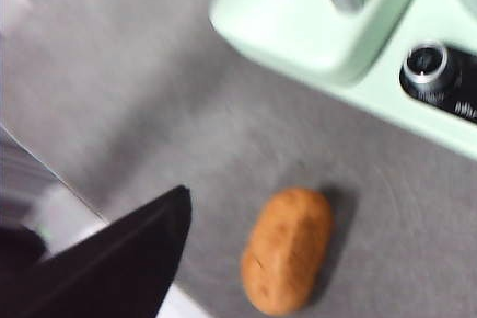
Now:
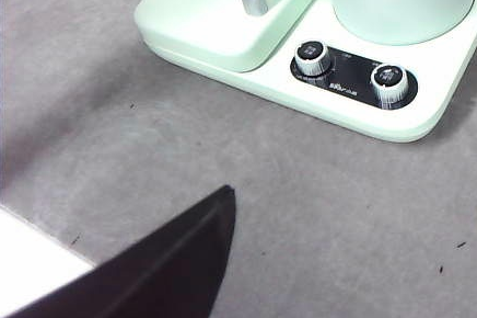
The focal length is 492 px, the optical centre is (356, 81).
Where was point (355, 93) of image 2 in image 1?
out of view
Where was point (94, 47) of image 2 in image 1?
[188, 39]
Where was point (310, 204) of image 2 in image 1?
[438, 261]
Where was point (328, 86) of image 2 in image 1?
[453, 107]
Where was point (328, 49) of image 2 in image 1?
[450, 54]
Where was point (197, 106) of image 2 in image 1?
[297, 115]
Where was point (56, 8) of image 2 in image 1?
out of view
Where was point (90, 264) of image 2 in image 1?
[199, 311]
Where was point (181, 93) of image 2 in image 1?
[278, 98]
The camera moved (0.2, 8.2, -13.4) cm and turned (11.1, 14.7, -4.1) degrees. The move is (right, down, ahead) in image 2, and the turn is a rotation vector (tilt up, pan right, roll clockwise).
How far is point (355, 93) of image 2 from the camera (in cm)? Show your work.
Same point in image 1: out of view, so can't triangulate
Depth by eye ≈ 46.3 cm
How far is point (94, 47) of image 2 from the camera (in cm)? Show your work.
Same point in image 1: (188, 39)
Lens distortion: small
Without the rotation = (188, 39) rotated by (-11.1, -14.7, 4.1) degrees = (30, 117)
Disparity in y = 117 - 47 = 70 px
Pixels from centre = 117 - 81 = 36 px
Depth = (focal length × move down - pixels from centre × move ahead) / disparity = (492 × 8.2 - 36 × (-13.4)) / 70 = (4034.4 - (-482.4)) / 70 = 4516.8 / 70 = 64.5 cm
